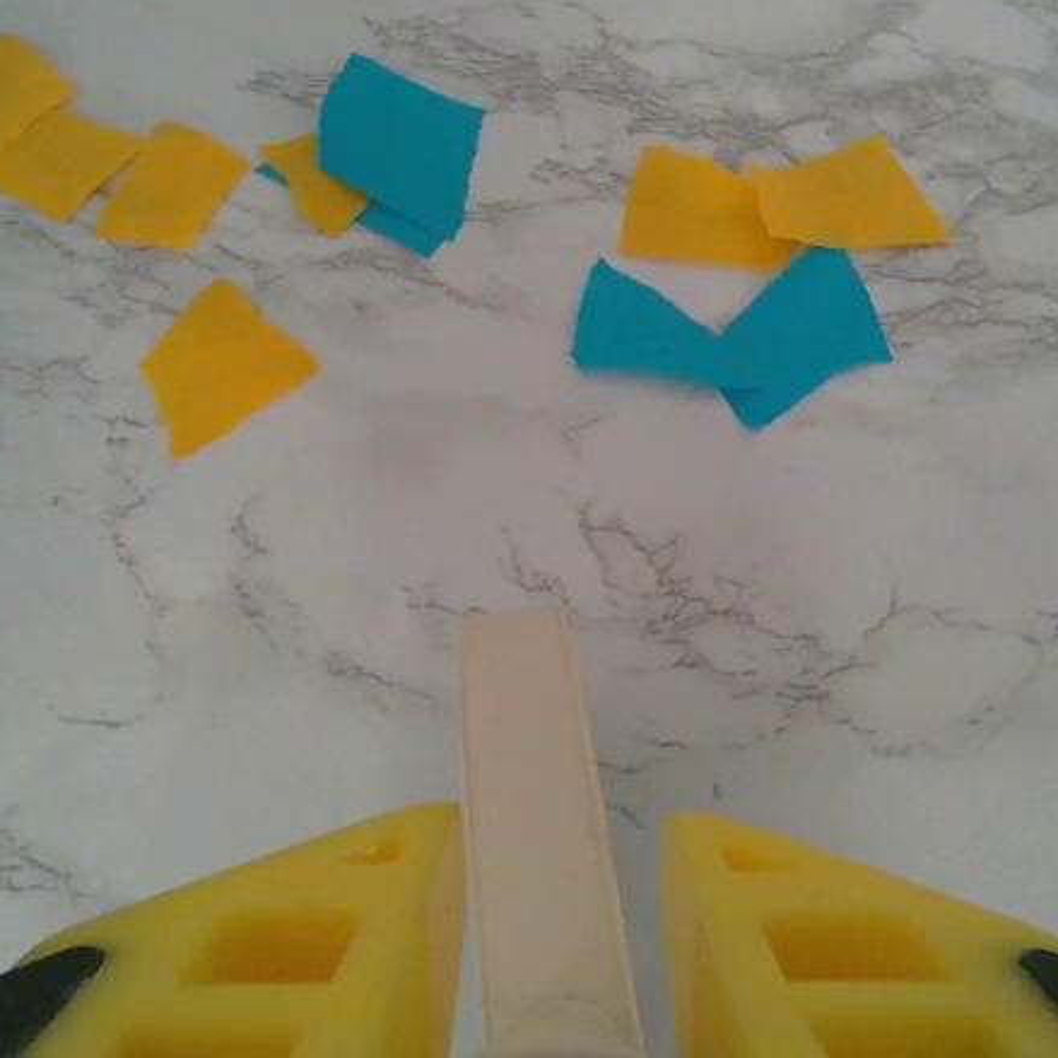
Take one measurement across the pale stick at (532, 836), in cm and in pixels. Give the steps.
Actual span ~ 1.2 cm
Edge pixels: (467, 841), (604, 831)
Span in pixels = sqrt((604 - 467)**2 + (841 - 831)**2) = 137 px
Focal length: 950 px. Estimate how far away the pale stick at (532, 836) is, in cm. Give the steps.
Depth = focal length * actual span / span in pixels = 950 * 1.2 / 137 = 8.3 cm
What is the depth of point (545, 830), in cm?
8.6
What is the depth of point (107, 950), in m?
0.063
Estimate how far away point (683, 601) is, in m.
0.272
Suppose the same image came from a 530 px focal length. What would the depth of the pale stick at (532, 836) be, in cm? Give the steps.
Depth = focal length * actual span / span in pixels = 530 * 1.2 / 137 = 4.6 cm
